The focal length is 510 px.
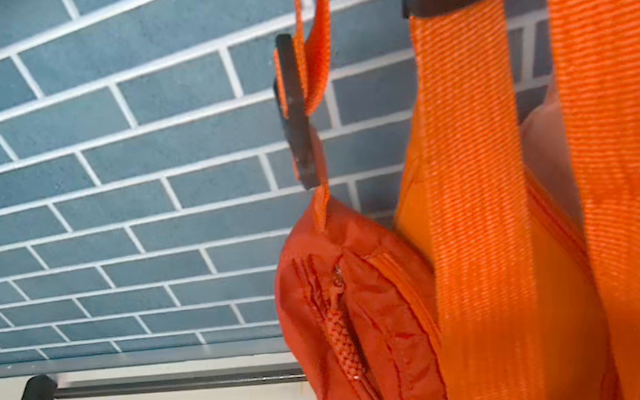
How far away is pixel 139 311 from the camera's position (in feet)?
1.852

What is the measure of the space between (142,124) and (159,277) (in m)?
0.175

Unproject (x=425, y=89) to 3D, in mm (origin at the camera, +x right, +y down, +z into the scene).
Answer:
(29, -28, 166)

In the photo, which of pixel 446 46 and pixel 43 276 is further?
pixel 43 276

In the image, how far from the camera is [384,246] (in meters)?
0.355

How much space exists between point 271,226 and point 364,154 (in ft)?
0.352

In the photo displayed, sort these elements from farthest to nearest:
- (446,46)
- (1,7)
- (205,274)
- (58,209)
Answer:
(205,274), (58,209), (1,7), (446,46)

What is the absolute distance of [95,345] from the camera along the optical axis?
2.001 feet

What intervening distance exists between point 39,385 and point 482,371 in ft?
1.808

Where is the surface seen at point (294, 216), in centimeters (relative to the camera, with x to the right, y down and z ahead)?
(-2.4, 1.7, 46.9)

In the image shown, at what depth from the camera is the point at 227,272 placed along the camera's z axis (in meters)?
0.517

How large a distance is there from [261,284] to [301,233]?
0.180m

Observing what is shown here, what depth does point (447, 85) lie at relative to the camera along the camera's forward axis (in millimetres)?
165

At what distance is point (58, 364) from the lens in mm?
628

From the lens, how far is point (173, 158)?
43.4cm

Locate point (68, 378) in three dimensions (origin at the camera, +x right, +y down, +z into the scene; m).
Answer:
(-0.320, 0.208, 0.586)

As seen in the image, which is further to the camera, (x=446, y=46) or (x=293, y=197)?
(x=293, y=197)

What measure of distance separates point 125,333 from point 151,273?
12.3cm

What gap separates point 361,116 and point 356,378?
0.186 meters

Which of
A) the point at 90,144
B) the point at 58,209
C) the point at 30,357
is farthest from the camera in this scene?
the point at 30,357

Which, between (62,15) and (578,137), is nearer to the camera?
(578,137)

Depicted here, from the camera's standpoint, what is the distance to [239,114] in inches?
16.07

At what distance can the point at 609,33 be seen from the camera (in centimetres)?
14.7
